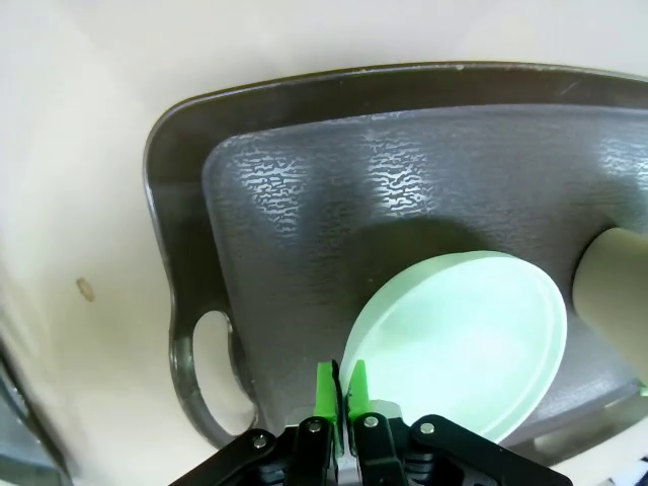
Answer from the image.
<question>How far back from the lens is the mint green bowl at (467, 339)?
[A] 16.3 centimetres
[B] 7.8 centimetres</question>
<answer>[A]</answer>
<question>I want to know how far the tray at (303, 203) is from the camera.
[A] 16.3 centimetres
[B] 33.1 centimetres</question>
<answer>[A]</answer>
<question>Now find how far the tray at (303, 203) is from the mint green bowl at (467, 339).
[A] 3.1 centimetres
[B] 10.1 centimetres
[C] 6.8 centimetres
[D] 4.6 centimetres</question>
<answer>[B]</answer>
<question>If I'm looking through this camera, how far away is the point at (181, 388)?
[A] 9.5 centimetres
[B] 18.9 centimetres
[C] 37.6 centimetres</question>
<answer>[B]</answer>
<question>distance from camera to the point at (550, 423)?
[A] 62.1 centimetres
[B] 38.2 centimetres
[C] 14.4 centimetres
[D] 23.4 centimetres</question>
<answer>[D]</answer>
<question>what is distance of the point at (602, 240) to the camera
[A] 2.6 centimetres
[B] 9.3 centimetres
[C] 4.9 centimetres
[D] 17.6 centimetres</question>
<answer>[D]</answer>
